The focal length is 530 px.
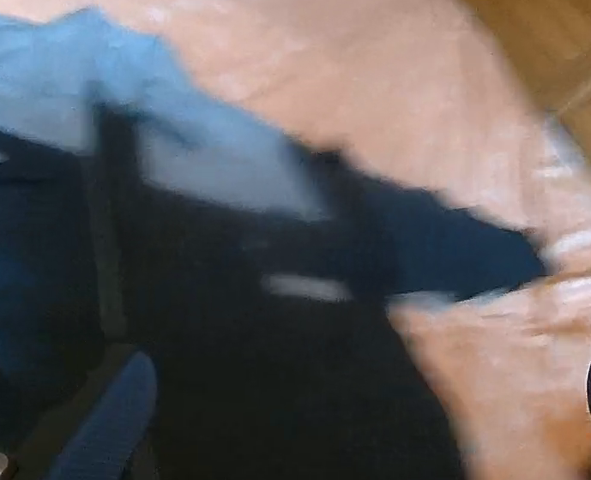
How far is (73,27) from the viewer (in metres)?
0.52

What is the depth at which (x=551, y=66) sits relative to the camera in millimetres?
1306

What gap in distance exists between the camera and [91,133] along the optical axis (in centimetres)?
45.9

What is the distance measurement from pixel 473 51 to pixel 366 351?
0.94 meters

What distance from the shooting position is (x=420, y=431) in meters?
0.47

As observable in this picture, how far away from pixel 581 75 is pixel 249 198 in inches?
45.05

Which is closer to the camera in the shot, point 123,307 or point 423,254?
point 123,307

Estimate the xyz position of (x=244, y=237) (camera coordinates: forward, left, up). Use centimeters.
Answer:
(50.7, 4.9, 0.2)

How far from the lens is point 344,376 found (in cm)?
46.1

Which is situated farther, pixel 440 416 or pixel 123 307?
pixel 440 416

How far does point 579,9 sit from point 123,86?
1.34 meters

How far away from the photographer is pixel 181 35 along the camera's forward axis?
0.68 metres

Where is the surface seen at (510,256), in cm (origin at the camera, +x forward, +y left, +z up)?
(80.9, -34.7, -3.0)

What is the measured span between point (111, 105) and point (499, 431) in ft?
1.75

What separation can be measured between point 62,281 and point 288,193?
1.006 feet

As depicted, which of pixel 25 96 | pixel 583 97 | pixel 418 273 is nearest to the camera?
pixel 25 96

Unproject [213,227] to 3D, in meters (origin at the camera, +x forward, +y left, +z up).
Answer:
(0.491, 0.077, 0.011)

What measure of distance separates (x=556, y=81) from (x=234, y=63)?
3.290ft

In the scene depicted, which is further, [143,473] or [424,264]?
[424,264]

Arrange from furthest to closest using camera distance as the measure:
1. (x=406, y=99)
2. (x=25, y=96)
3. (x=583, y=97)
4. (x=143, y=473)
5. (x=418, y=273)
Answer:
(x=583, y=97) → (x=406, y=99) → (x=418, y=273) → (x=25, y=96) → (x=143, y=473)

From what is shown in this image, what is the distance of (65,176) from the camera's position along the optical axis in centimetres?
40.7

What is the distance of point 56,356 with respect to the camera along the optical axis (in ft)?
1.02

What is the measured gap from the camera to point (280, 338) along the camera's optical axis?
1.484ft
